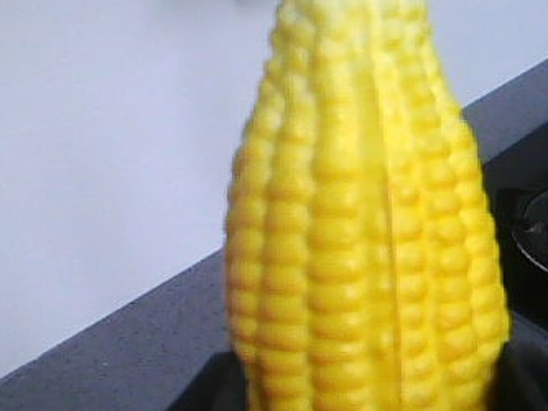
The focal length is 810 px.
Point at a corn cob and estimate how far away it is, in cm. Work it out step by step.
Position in the image: (367, 314)
Edges: (226, 259), (496, 256)
Size in pixels = √((496 − 226)² + (259 − 256)²) = 270 px
Physical size ≈ 3.7 cm
Depth = focal length × physical size / size in pixels = 810 × 3.7 / 270 = 11.1 cm
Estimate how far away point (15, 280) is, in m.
0.60
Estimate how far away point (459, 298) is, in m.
0.11
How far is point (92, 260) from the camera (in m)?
0.64
